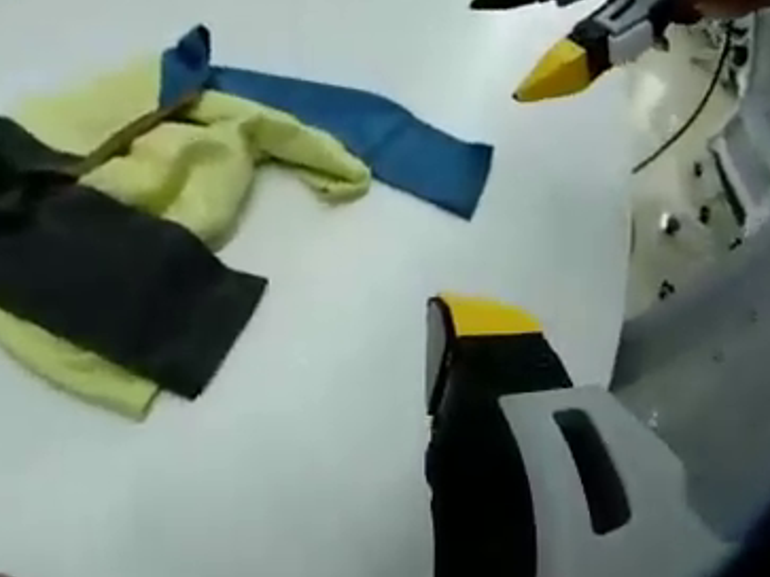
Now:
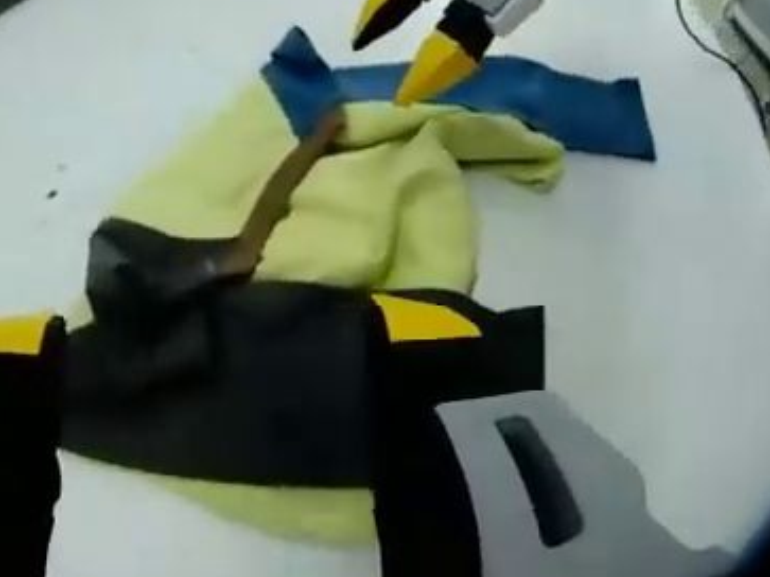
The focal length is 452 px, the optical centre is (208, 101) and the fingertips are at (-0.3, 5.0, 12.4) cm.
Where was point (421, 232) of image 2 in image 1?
[192, 183]
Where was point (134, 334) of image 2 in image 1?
out of view
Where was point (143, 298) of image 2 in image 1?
out of view
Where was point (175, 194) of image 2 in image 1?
[57, 115]
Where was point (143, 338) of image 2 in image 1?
out of view
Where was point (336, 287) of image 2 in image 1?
[122, 202]
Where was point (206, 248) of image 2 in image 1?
[59, 155]
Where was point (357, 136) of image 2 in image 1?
[201, 115]
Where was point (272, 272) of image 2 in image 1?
[91, 181]
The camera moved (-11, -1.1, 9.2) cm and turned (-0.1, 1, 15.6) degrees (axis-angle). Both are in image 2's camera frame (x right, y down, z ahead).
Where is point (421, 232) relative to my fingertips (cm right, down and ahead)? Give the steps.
Match in image 1: (192, 183)
Lens distortion: too large to triangulate
Depth by eye ≈ 20.9 cm
Right of the camera ≈ 11.0 cm
Down from the camera ≈ 6.8 cm
From the fingertips = (right, down, depth) - fingertips = (11.0, 6.8, 20.9) - (-0.3, 5.0, 12.4) = (11.3, 1.8, 8.5) cm
Between the fingers? no
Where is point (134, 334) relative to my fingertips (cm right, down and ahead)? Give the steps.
Match in image 1: out of view, so can't triangulate
Depth by eye ≈ 20.3 cm
Right of the camera ≈ -3.7 cm
Down from the camera ≈ 11.7 cm
From the fingertips = (right, down, depth) - fingertips = (-3.7, 11.7, 20.3) - (-0.3, 5.0, 12.4) = (-3.4, 6.7, 7.9) cm
Between the fingers? no
